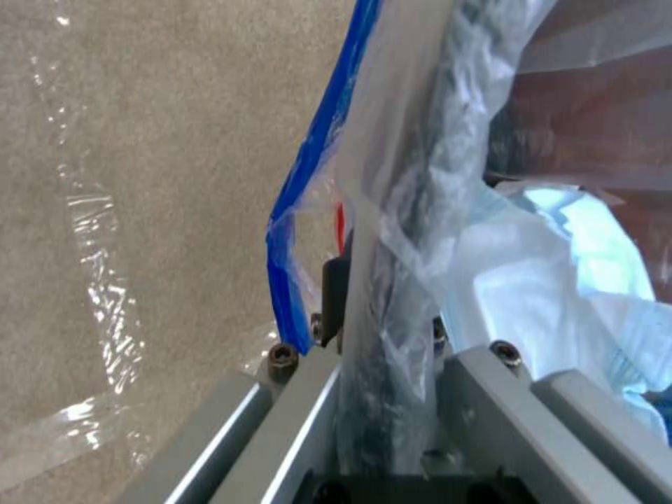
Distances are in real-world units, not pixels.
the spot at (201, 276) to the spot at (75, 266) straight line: 13.4 centimeters
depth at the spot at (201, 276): 42.4 centimeters
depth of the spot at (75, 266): 38.2 centimeters
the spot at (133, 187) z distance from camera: 40.1 centimeters
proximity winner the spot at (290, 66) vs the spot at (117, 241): the spot at (117, 241)
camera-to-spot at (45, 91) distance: 37.5 centimeters
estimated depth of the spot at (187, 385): 41.8 centimeters
